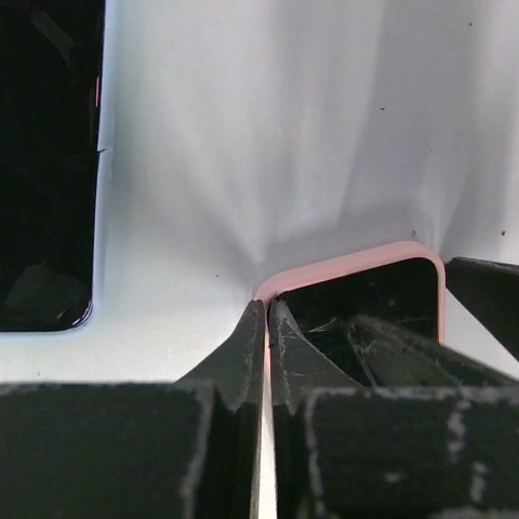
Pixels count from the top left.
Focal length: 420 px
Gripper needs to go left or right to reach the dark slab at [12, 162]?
left
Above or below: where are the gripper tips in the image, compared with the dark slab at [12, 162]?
below
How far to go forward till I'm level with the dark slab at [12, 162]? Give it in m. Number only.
0.012
